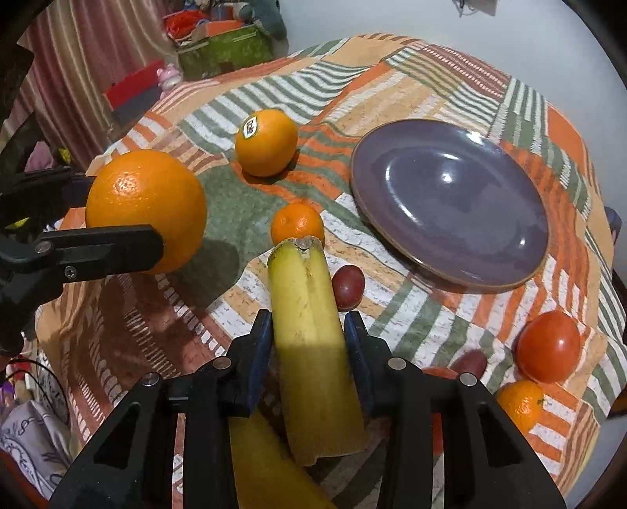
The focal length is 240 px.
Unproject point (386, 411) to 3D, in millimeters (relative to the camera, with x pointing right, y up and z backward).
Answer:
(25, -48, -63)

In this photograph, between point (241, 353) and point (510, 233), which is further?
point (510, 233)

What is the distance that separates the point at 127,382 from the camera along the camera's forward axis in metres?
0.099

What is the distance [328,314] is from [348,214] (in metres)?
0.092

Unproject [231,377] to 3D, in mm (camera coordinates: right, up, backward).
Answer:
(-25, -40, -72)

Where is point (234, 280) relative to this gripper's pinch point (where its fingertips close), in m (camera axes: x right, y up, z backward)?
(-0.046, 0.023, -0.017)

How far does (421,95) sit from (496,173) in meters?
0.171

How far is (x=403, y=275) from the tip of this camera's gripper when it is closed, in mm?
67

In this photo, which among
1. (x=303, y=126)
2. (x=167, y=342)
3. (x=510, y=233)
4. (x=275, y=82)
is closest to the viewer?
(x=167, y=342)

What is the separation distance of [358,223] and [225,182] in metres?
0.124

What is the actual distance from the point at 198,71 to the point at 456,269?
162.0 cm

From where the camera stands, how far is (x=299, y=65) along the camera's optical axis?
0.325 metres

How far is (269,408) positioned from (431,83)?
43.7 centimetres

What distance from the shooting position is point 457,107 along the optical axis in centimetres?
25.4

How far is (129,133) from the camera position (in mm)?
242

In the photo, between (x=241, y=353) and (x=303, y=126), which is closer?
(x=241, y=353)

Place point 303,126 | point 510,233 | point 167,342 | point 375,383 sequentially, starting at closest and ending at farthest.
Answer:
1. point 375,383
2. point 167,342
3. point 510,233
4. point 303,126

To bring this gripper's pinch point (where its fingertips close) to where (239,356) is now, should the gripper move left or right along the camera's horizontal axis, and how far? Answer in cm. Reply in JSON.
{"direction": "left", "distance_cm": 2.6}

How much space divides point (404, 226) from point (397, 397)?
125mm

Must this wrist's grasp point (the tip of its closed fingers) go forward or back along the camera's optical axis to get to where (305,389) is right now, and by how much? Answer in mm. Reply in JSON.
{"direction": "back", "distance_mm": 43}

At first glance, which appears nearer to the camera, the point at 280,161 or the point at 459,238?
the point at 459,238

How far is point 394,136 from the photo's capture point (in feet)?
0.668

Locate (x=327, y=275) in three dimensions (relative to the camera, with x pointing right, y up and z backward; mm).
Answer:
(10, -8, -120)

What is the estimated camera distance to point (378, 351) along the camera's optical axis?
0.086 m

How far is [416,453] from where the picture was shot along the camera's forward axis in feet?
0.131

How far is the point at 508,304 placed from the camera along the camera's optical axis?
12.1 centimetres

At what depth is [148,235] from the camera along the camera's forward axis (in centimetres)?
7.6
